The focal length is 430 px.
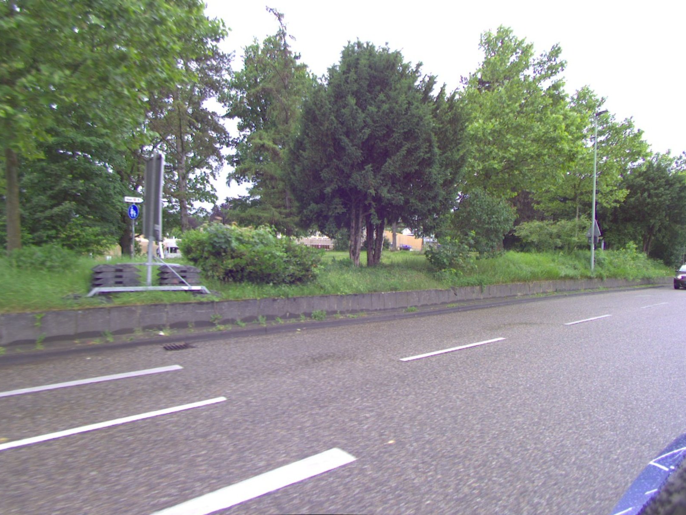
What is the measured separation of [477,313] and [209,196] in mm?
36069

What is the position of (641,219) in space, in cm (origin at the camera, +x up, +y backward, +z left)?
(277, -3366, -2271)

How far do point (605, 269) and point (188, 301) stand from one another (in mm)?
22468

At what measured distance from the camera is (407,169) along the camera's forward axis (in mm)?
12478

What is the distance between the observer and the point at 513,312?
12.6m

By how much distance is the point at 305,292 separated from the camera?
404 inches

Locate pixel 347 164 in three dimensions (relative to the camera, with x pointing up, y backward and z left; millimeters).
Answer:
(2654, -12563, -116)

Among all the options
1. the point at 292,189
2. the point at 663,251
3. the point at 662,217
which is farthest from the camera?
the point at 663,251

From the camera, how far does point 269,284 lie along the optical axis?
9.88 metres

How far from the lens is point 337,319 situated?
400 inches

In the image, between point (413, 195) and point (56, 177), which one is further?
point (56, 177)

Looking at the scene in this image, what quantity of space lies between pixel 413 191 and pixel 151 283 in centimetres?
807

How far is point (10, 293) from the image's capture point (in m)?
6.50

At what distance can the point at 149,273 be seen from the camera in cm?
910

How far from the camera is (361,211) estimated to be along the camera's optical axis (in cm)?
1407

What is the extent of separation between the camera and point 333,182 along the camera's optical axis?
13123 mm

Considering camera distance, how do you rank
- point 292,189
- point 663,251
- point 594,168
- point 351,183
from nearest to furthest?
point 351,183 → point 292,189 → point 594,168 → point 663,251

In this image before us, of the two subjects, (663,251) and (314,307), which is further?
(663,251)

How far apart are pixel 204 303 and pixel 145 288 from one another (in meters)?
1.14

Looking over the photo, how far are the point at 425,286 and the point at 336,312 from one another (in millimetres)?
3884

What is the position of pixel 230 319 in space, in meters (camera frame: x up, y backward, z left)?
(-1.22, -8.70, 2.34)

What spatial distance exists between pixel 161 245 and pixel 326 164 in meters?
7.32

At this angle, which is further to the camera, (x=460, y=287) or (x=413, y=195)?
(x=460, y=287)
